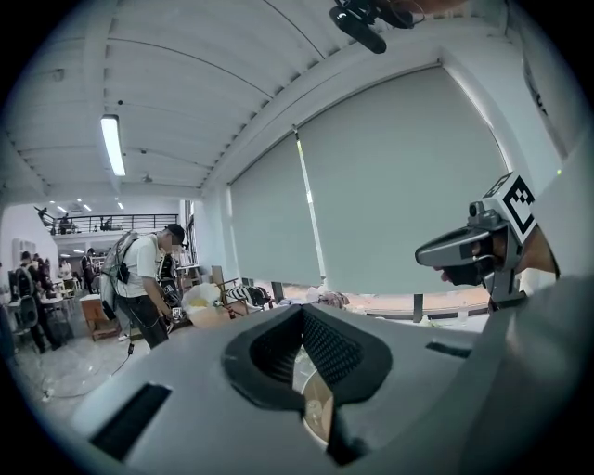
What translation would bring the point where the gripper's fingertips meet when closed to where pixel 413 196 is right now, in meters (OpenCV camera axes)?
(0.846, -0.345, 0.739)

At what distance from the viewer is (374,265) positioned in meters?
1.055

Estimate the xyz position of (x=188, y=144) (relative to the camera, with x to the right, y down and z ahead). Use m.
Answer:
(-1.635, -1.365, 1.553)

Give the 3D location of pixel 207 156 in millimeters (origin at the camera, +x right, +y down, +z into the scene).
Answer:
(-1561, -1362, 1973)

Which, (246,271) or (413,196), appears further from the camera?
(246,271)

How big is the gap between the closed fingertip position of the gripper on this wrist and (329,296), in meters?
1.260

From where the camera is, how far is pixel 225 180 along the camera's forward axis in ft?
7.972

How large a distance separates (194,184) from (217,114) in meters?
2.048

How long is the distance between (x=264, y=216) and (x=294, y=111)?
1.345 metres

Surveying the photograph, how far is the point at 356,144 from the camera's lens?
1.072 m

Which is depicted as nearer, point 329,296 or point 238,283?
point 329,296

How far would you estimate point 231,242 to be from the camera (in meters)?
2.440

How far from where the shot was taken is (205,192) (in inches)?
113.01

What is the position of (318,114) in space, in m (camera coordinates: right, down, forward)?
(0.228, -1.348, 1.266)

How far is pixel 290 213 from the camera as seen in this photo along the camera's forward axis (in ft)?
5.205

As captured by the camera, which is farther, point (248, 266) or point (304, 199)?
point (248, 266)

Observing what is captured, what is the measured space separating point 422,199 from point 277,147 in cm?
171.4

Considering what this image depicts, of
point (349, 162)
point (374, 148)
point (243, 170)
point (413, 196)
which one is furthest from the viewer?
point (243, 170)

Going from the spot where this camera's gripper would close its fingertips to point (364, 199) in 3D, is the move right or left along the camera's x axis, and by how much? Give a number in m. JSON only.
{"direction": "right", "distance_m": 0.541}

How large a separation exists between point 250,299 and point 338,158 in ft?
5.794

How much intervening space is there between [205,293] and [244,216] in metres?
1.801

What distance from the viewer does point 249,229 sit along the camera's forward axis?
83.37 inches

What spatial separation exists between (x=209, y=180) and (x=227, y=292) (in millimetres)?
2305

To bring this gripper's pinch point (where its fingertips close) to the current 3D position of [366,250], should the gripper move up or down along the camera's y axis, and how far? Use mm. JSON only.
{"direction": "down", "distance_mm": 69}

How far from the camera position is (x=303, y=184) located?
144.8 cm

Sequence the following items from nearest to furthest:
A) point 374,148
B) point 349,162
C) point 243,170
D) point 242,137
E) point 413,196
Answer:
point 413,196
point 374,148
point 349,162
point 242,137
point 243,170

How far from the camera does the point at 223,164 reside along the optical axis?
2083mm
